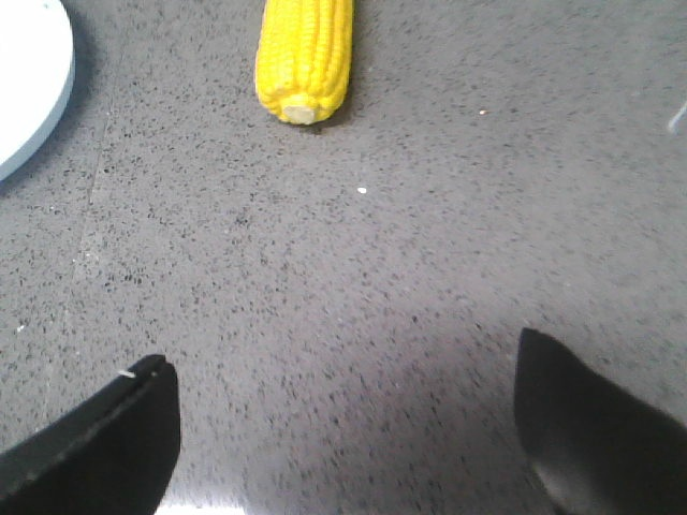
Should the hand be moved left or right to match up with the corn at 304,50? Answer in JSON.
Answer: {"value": "left"}
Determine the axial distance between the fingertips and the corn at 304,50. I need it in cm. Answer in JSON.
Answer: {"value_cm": 19.4}
